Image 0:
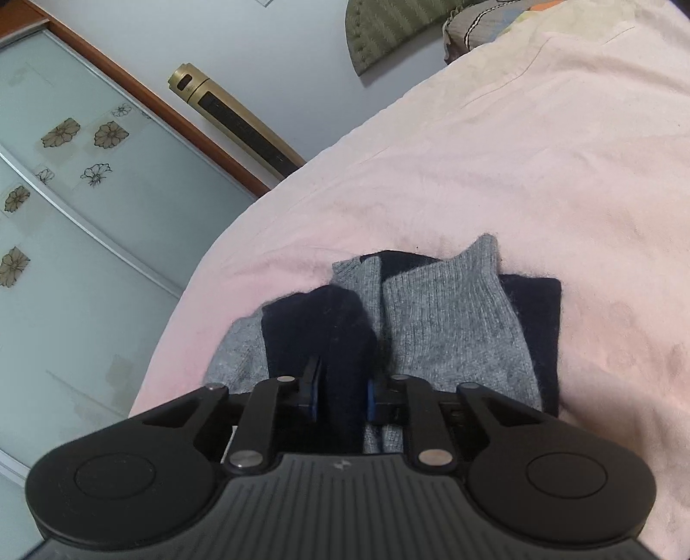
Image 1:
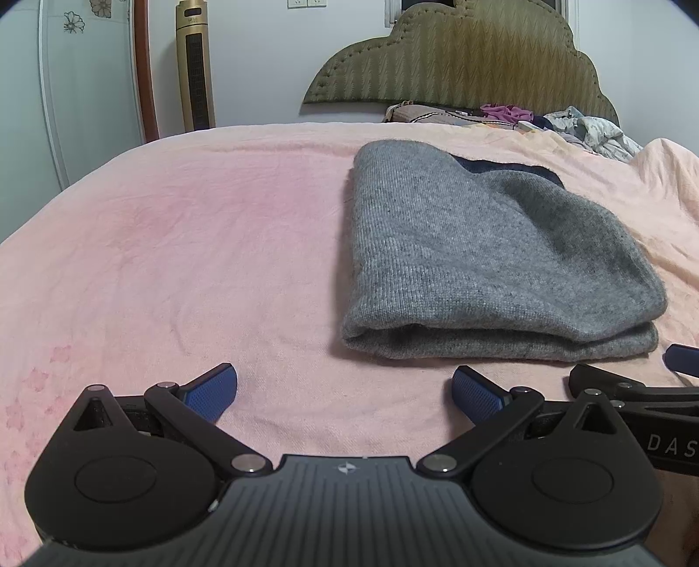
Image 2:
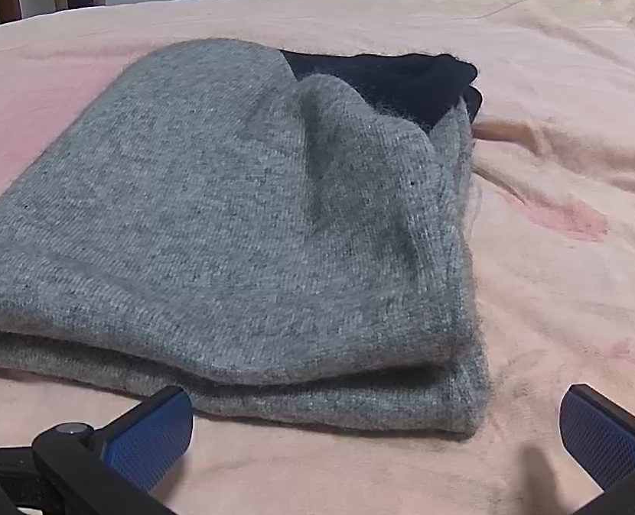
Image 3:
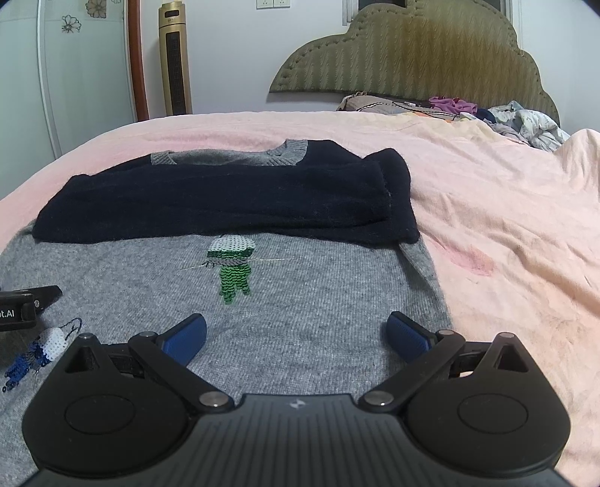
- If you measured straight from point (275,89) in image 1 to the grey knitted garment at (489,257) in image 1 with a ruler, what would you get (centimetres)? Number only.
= 151.4
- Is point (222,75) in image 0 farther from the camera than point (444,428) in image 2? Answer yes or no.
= yes
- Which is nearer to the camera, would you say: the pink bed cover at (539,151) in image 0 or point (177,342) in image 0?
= pink bed cover at (539,151) in image 0
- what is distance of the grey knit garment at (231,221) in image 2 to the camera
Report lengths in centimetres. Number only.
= 20.1
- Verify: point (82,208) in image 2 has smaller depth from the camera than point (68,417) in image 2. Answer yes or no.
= no
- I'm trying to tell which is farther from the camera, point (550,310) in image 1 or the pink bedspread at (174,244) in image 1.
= pink bedspread at (174,244) in image 1
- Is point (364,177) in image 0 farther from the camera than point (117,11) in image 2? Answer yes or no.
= no
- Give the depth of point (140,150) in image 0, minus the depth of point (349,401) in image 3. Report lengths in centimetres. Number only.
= 106.6
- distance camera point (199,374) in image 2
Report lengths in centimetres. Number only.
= 15.0
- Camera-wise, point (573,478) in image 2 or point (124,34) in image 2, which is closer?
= point (573,478) in image 2
